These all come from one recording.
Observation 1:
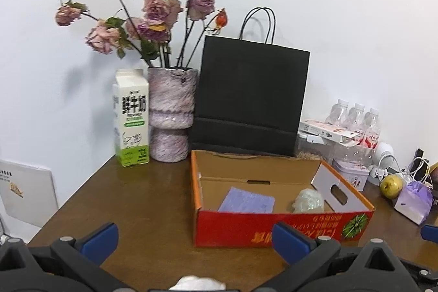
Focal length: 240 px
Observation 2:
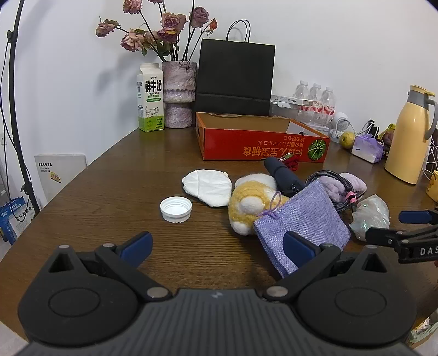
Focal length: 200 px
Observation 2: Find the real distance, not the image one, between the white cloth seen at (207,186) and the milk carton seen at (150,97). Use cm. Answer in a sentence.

It comes to 44.8 cm.

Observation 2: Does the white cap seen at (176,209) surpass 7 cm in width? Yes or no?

no

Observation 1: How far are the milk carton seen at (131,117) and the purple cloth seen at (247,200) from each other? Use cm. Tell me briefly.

Estimated: 31.8 cm.

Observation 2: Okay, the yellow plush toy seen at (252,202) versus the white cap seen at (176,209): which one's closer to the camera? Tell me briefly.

The yellow plush toy, it seems.

